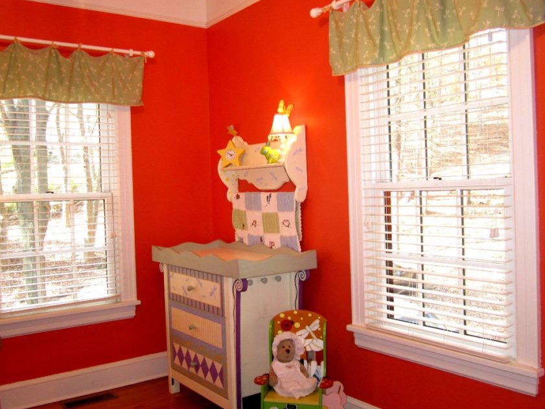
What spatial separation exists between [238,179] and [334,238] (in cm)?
99

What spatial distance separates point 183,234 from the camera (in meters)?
4.05

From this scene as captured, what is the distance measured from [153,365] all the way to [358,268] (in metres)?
1.82

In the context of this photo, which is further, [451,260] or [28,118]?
[28,118]

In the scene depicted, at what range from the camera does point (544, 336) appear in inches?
84.5

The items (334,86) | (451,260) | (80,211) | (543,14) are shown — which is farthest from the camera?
(80,211)

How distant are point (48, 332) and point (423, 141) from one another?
2.56 m

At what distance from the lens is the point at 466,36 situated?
224 centimetres

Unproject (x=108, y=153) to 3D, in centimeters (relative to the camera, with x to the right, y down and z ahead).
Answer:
(-111, -34, 374)

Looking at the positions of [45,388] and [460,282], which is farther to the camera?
[45,388]

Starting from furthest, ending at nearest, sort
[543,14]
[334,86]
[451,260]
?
[334,86]
[451,260]
[543,14]

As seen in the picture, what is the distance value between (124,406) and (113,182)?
1.44 m

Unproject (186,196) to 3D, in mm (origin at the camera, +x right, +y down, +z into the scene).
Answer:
(-633, -62, 4067)

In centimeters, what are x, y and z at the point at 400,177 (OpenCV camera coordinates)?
(63, -13, 274)

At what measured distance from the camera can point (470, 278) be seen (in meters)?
2.33

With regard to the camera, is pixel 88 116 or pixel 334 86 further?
pixel 88 116

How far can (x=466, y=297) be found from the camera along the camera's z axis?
7.79ft

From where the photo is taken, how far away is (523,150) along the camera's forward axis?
216 centimetres

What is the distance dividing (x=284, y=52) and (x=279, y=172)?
2.43ft

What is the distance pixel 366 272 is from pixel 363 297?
0.13 m

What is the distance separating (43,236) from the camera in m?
3.49

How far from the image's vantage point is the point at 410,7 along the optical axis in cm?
247

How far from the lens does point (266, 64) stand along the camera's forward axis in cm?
352
